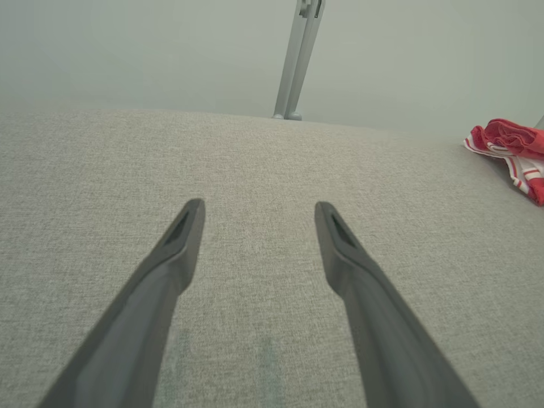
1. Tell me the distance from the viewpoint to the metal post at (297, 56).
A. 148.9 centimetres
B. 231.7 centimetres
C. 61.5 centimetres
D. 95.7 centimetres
C
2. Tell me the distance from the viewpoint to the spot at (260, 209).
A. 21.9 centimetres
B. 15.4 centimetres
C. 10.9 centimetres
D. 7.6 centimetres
A
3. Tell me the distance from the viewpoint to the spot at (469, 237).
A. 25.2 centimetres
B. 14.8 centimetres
A
